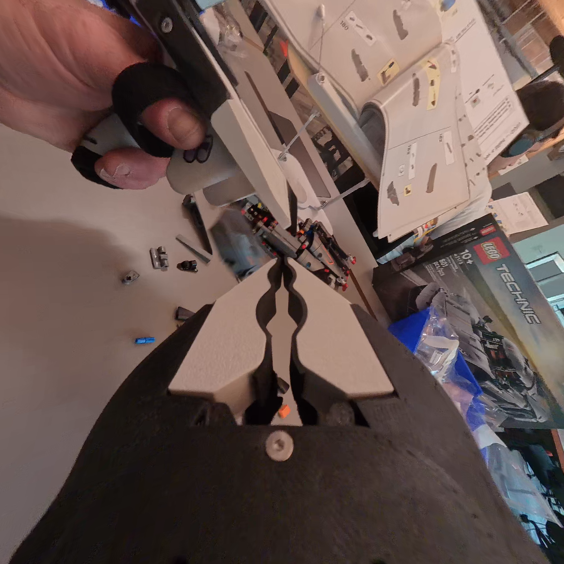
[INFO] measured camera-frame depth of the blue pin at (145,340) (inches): 9
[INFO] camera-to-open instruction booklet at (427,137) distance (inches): 15
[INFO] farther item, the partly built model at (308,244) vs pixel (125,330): partly built model at (308,244)
